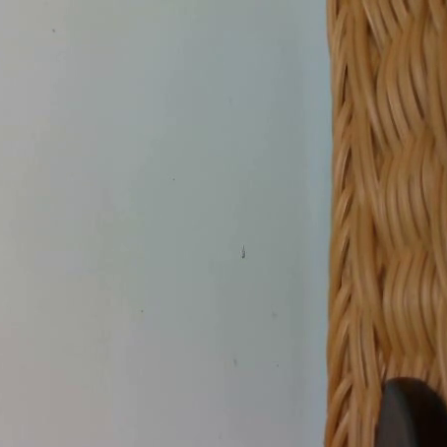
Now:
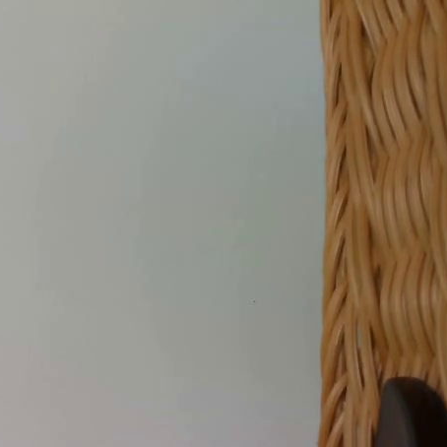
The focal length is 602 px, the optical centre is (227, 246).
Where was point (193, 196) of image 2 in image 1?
[90, 221]
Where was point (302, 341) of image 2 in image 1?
[191, 346]
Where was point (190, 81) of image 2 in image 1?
[88, 122]
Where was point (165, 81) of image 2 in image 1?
[65, 122]
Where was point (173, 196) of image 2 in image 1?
[72, 221]
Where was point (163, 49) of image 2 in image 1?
[63, 95]
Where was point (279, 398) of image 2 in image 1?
[168, 396]
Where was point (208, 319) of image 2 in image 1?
[103, 328]
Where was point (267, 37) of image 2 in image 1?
[158, 85]
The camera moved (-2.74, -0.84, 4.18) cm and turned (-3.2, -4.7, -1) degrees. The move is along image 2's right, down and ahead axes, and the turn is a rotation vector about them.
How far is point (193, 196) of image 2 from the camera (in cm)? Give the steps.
In image 1: (90, 221)
Lens distortion: small
Corrected for the turn = (90, 221) rotated by (3.2, 4.7, 1) degrees = (141, 186)
Disparity in x = 141 − 193 = -52 px
Pixels from centre = 141 − 227 = -86 px
Depth = (focal length × move right − pixels from centre × move ahead) / disparity = (602 × (-2.74) − (-86) × 4.18) / (-52) = (-1649.48 − (-359.48)) / (-52) = -1290 / (-52) = 24.8 cm
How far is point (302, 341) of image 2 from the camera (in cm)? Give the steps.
In image 1: (191, 346)
Lens distortion: small
Corrected for the turn = (191, 346) rotated by (3.2, 4.7, 1) degrees = (239, 311)
Disparity in x = 239 − 302 = -63 px
Pixels from centre = 239 − 227 = 12 px
Depth = (focal length × move right − pixels from centre × move ahead) / disparity = (602 × (-2.74) − 12 × 4.18) / (-63) = (-1649.48 − 50.16) / (-63) = -1699.64 / (-63) = 27.0 cm
